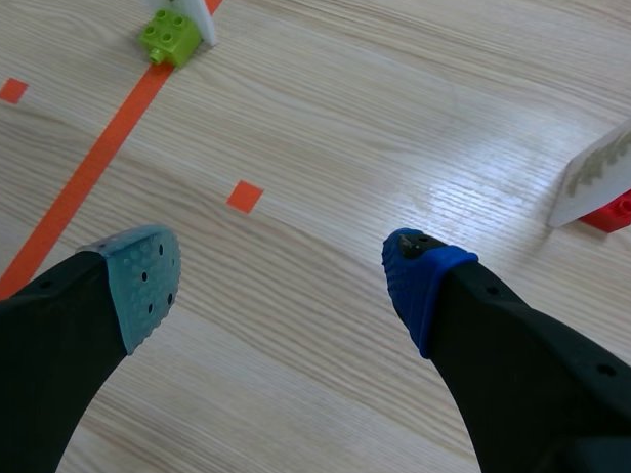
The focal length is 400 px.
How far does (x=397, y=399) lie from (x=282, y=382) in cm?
7.2

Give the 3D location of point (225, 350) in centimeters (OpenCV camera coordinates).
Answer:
(-5.8, 7.4, 25.9)

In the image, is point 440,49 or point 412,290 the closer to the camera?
point 412,290

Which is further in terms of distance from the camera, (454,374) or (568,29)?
(568,29)

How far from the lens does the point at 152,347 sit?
0.262 meters

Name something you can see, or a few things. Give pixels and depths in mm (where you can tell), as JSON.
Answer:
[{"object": "red brick", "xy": [613, 210]}, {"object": "fern card", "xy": [604, 174], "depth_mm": 222}]

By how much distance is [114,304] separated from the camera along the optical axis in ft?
0.342

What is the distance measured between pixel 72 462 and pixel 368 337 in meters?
0.198

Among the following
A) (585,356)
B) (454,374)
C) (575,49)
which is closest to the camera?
(585,356)

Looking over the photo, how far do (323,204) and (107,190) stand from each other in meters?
0.160

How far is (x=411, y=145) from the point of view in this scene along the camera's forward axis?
0.957ft

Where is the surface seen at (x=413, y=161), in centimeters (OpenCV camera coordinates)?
(7.1, -5.4, 28.8)

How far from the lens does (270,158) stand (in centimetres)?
29.5

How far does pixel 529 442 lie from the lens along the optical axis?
0.076 m

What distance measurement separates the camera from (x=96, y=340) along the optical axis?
9.9cm

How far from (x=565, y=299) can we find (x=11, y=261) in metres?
0.379

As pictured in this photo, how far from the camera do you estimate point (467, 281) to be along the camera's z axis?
0.316ft

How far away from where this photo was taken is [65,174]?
0.300 meters
